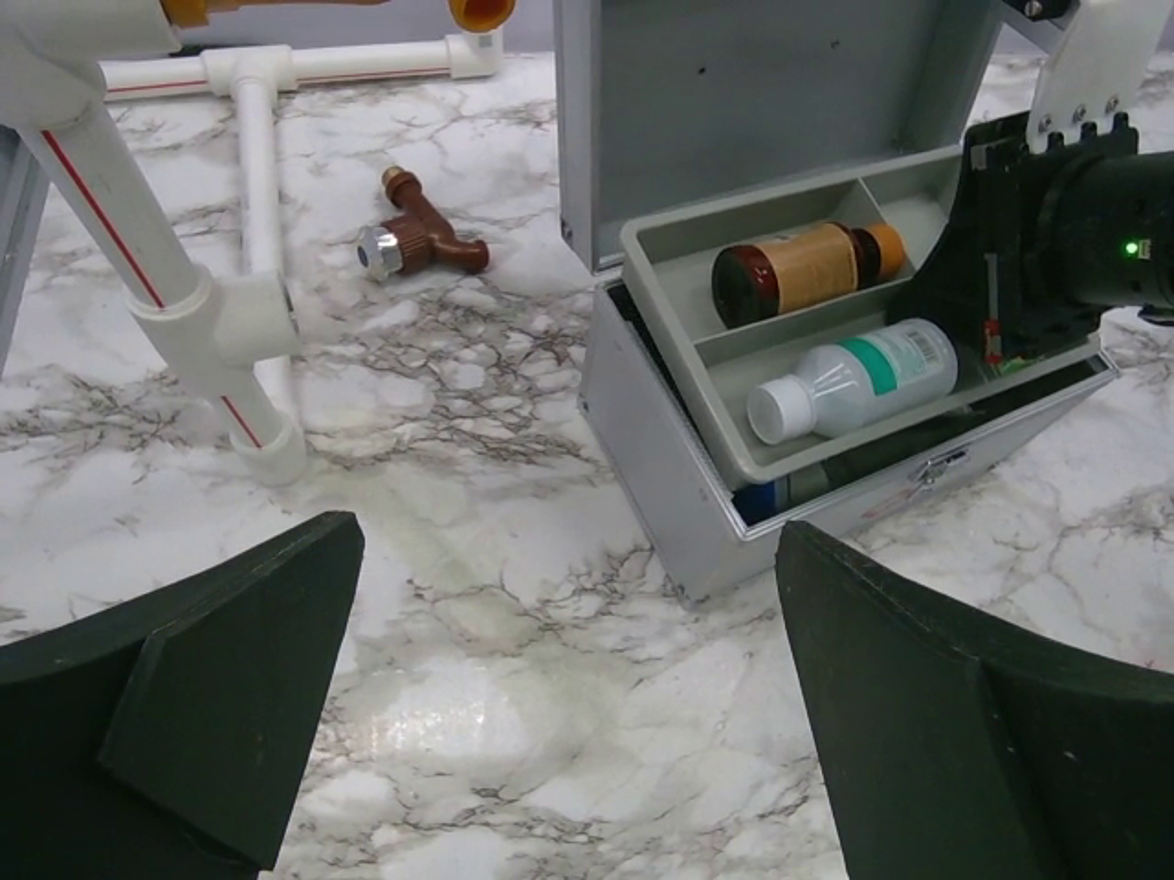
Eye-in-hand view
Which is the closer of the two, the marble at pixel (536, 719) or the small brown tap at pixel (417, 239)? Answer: the marble
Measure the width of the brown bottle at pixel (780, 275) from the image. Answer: 3.5 cm
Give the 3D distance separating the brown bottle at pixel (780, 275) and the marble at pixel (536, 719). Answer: 26.4 cm
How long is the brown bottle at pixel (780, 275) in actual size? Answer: 10.4 cm
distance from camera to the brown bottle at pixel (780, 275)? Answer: 34.7 cm
